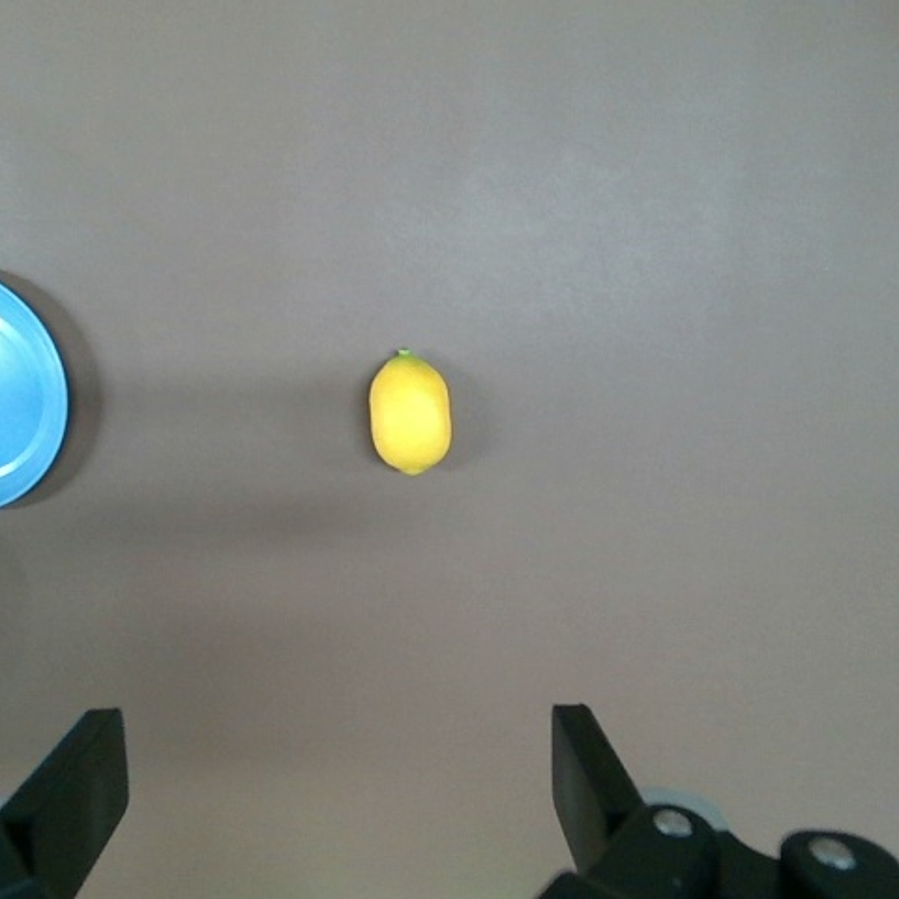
**Question:** how much further does the gripper need to advance to be level with the lemon
[A] 36.2 inches [B] 13.8 inches [C] 58.7 inches [D] 22.3 inches
**Answer:** B

**Question:** How far should the hand move laterally to line up with the lemon?
[A] right by 1.2 inches [B] left by 1.2 inches
**Answer:** A

**Question:** how about the lemon, up or down from the tool axis in the gripper cam?
[A] up [B] down
**Answer:** A

